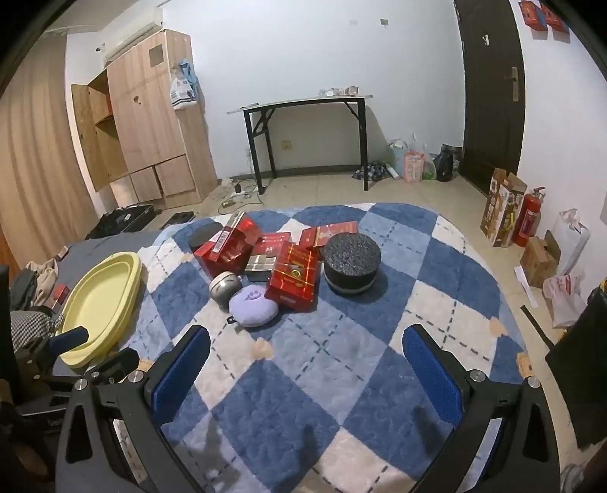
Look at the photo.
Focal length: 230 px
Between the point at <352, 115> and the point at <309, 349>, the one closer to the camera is the point at <309, 349>.
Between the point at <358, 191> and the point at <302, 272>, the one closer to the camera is the point at <302, 272>.
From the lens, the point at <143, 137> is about 1.47 m away.
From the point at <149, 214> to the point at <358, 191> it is 1.80 m.
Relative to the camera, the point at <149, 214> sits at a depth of 1.74 m.
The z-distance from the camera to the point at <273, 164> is 2.03 m.
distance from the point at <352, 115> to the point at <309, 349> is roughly 2.00 m
